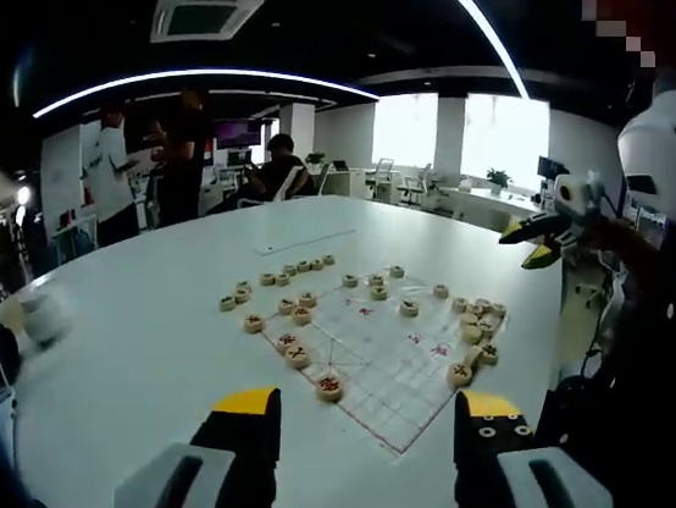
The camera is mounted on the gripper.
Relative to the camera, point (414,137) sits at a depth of 467.4 cm.
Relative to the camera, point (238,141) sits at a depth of 282.5 cm.
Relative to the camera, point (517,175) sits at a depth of 344.6 cm.
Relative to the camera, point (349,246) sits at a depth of 61.8 cm.
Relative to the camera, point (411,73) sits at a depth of 349.4 cm.
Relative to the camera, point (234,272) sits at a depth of 47.9 cm.
